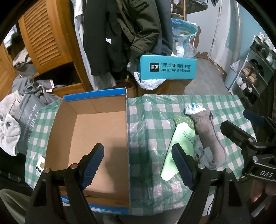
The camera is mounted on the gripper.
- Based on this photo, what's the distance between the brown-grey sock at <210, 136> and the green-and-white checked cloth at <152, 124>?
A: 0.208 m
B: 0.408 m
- A
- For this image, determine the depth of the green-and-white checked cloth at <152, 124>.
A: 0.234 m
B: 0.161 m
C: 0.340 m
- C
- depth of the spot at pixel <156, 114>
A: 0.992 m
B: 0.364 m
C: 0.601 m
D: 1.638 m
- B
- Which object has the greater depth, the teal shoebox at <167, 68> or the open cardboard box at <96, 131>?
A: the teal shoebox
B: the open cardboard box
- A
